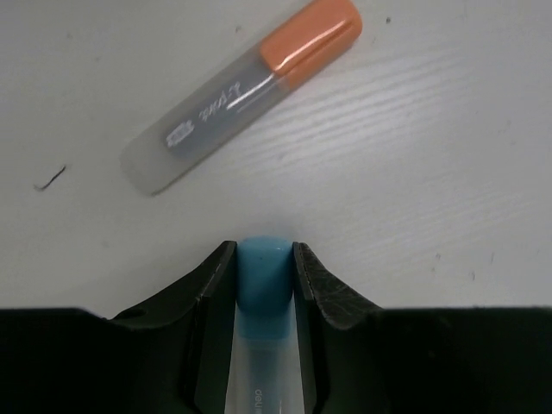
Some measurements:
Is the separation between the light blue stick seen at [263, 280] and the camera under 8 cm? Answer yes or no. No.
depth of the surface at [177, 136]
Give it in cm. 14.0 cm.
The surface at [324, 245] is less than 24 cm from camera, true? Answer yes or no. Yes.
Next: the surface at [499, 203] or the surface at [133, 310], which is closer to the camera? The surface at [133, 310].
Less than 20 cm between the lens and the surface at [118, 45]? Answer yes or no. Yes.
How far is the surface at [87, 78] from me, looking through this camera? Give it in cm. 15.1 cm.
Where along the depth axis is the surface at [247, 357], counting from the camera? Give it in cm. 15.2 cm.
